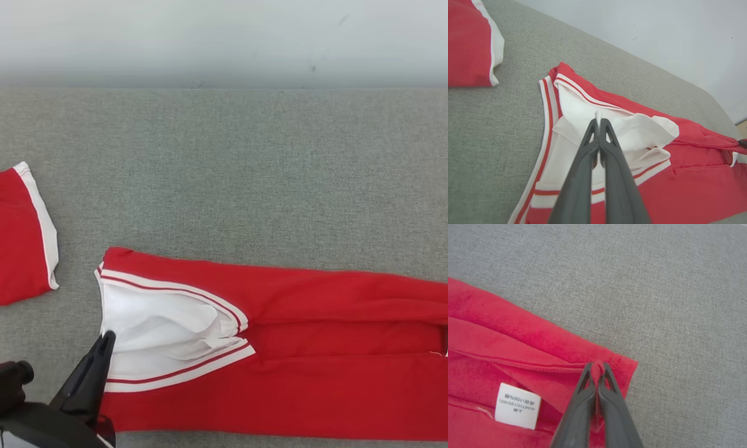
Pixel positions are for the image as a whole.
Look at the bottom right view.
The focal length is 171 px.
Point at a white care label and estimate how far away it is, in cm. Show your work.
Location: (517, 405)
Endpoints: (496, 401), (538, 411)
Size in the image = √((538 − 496)² + (411 − 401)²) = 43 px
True size ≈ 2.5 cm
Distance = focal length × true size ÷ size in the image = 171 × 2.5 ÷ 43 = 9.9 cm
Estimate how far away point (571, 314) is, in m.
0.145
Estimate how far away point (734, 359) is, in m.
0.151
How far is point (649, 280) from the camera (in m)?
0.168
